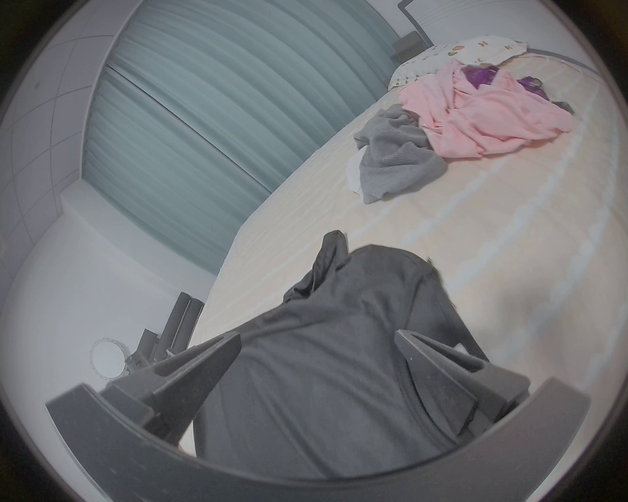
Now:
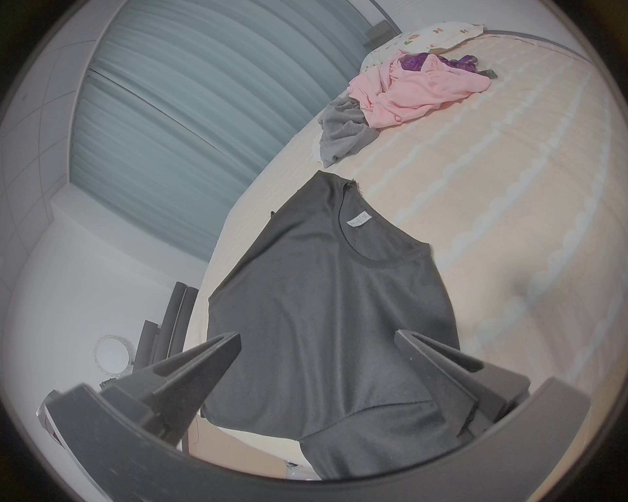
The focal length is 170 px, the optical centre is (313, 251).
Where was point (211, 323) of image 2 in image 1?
hidden
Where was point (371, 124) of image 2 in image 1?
[439, 151]
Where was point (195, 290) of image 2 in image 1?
[200, 303]
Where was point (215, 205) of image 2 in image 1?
[226, 218]
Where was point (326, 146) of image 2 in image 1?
[371, 174]
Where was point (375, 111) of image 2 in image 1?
[447, 134]
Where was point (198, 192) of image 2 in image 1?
[209, 203]
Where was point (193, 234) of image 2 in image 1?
[202, 244]
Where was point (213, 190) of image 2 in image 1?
[225, 203]
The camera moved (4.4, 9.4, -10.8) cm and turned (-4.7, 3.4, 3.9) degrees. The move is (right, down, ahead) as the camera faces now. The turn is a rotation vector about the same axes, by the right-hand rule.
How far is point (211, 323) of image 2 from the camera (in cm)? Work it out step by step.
Same point in image 1: hidden, so can't triangulate
Depth by eye ≈ 48.6 cm
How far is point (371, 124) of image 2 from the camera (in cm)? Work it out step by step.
Same point in image 1: (439, 151)
Lens distortion: too large to triangulate
Depth by eye ≈ 30.4 cm
